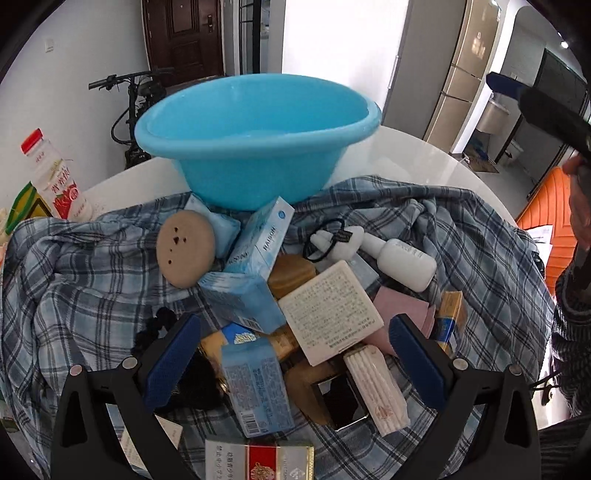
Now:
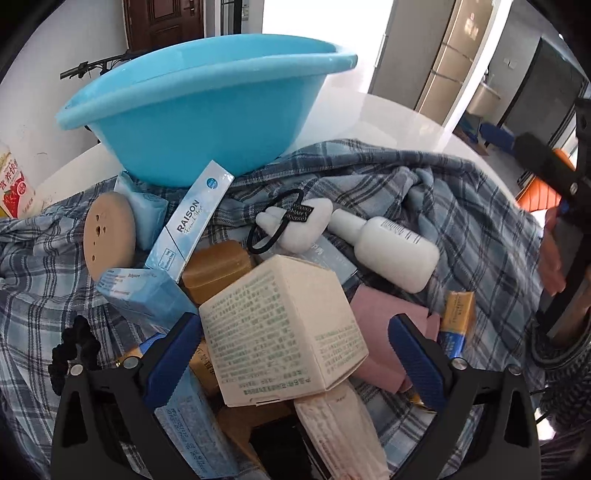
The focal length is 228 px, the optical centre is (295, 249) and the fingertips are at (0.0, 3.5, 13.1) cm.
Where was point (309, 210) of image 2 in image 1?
[350, 234]
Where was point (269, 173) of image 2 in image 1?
[314, 204]
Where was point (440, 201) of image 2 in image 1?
[441, 225]
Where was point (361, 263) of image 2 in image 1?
[381, 272]
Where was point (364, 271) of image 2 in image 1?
[384, 277]
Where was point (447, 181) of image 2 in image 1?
[448, 207]
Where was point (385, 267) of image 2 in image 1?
[398, 275]
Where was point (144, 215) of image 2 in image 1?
[222, 232]
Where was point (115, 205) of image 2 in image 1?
[196, 221]
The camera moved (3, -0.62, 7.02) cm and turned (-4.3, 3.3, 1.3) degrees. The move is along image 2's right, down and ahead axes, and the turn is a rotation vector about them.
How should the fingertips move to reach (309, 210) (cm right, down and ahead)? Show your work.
Match in image 1: (350, 234)
Lens distortion: small
Corrected for the turn = (350, 234) rotated by (4.3, -3.3, -1.3) degrees = (336, 216)
Shift in x = 336 - 309 = 27 px
Pixels from centre = 336 - 295 = 41 px
Depth = (focal length × move right - pixels from centre × move ahead) / shift = (228 × 3 - 41 × 7.02) / 27 = (684 - 287.82) / 27 = 396.18 / 27 = 14.7 cm
Right of the camera = (x - centre x) × depth / focal length = (309 - 295) × 14.7 / 228 = 0.9 cm
Down from the camera = (y - centre y) × depth / focal length = (210 - 249) × 14.7 / 228 = -2.5 cm
From the fingertips = (right, down, depth) - fingertips = (0.9, -2.5, 14.7) - (0.0, 3.5, 13.1) = (0.9, -6.0, 1.6) cm
Between the fingers? no
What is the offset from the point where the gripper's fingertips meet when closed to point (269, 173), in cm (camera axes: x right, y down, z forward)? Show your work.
Match in image 1: (314, 204)
Lens distortion: too large to triangulate
Depth ≈ 19.3 cm
Right of the camera ≈ -2.3 cm
Down from the camera ≈ -6.8 cm
From the fingertips = (right, down, depth) - fingertips = (-2.3, -6.8, 19.3) - (0.0, 3.5, 13.1) = (-2.3, -10.3, 6.2) cm
Between the fingers? no
